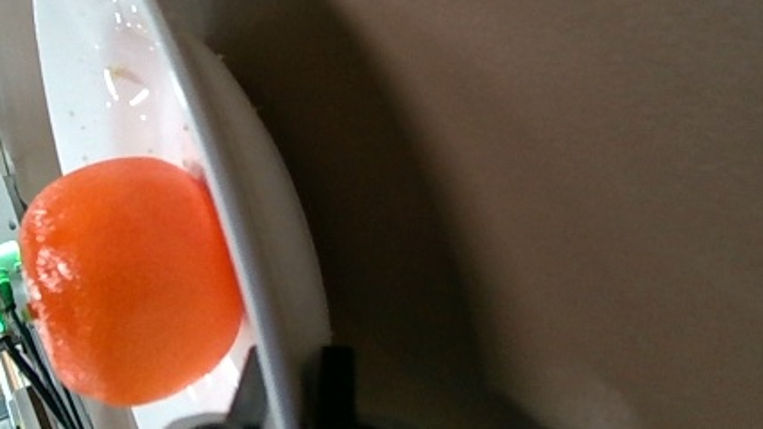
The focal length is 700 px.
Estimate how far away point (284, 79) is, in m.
0.17
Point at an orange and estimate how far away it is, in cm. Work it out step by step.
Pixel: (133, 288)
Endpoints: (97, 164), (163, 395)
Size in the image = sqrt((163 - 97)^2 + (395 - 164)^2) = 240 px
True size: about 6.6 cm
Distance from the camera = focal length * true size / size in the image = 700 * 6.6 / 240 = 19.2 cm
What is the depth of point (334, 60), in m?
0.15
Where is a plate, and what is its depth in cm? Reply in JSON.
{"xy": [133, 88], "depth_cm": 24.3}
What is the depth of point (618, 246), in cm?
9.4
